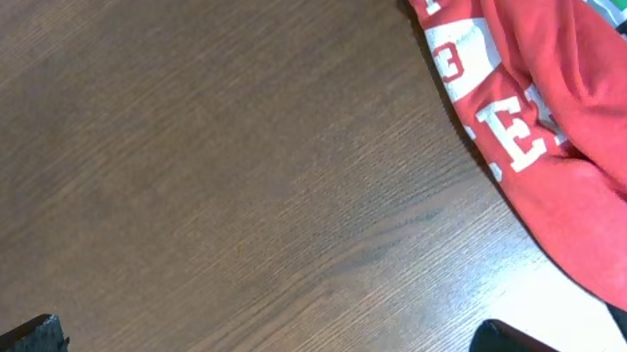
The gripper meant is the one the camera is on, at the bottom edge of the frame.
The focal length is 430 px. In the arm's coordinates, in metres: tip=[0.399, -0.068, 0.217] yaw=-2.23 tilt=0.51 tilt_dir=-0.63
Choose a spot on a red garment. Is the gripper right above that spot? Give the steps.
Red garment: at (600, 187)
Going straight down, the gripper lands at: (274, 254)
Gap right in the image ≈ 0.226 m
Gap up in the image ≈ 0.049 m
Image right, in the arm's axes = (cos(yaw), sin(yaw)) = (cos(-2.23), sin(-2.23)) = (-0.612, -0.790)
Image up, in the arm's axes = (-sin(yaw), cos(yaw)) = (0.790, -0.612)
Move = gap right × image right + gap up × image up = 0.226 × (-0.612, -0.790) + 0.049 × (0.790, -0.612) = (-0.100, -0.209) m
New position = tip + move = (0.399, -0.068) + (-0.100, -0.209) = (0.299, -0.277) m
Length of the move = √((-0.100)² + (-0.209)²) = 0.232 m
Lined up (within 0.02 m)? 0.232 ≥ 0.02, so no
